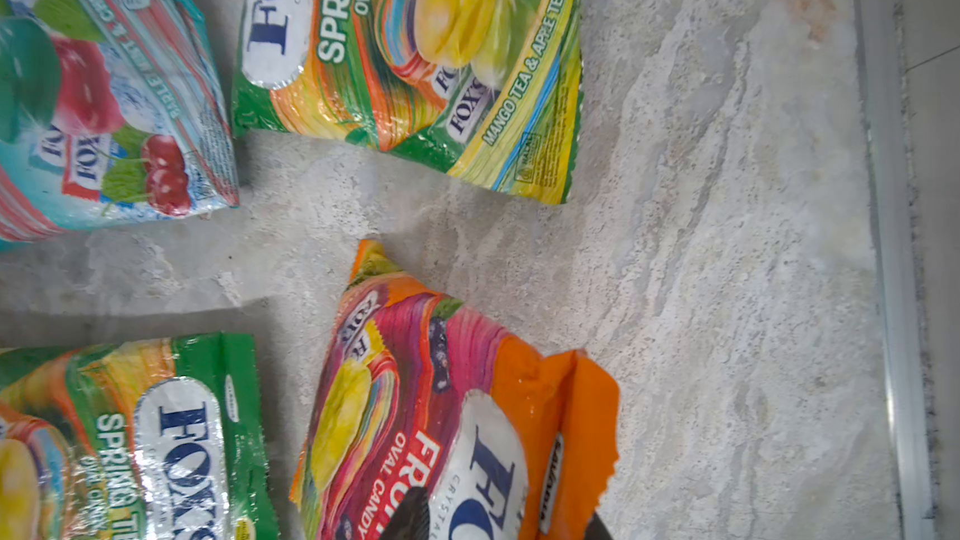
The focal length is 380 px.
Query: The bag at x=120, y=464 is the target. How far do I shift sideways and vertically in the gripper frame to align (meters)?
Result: 0.176 to the left / 0.062 down
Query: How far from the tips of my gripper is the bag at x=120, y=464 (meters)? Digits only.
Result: 0.199
